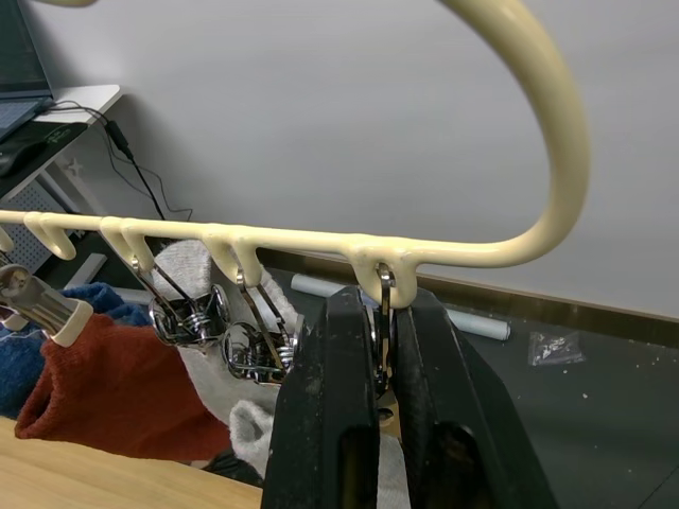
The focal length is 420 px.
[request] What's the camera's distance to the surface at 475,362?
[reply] 0.069 metres
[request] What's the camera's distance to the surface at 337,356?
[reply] 0.070 metres
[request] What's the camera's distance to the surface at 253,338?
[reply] 0.126 metres
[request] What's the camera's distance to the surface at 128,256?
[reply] 0.108 metres
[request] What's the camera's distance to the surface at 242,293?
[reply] 0.109 metres
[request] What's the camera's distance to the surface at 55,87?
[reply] 0.984 metres
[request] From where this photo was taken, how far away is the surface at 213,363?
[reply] 0.136 metres
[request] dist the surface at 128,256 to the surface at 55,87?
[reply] 1.155 metres
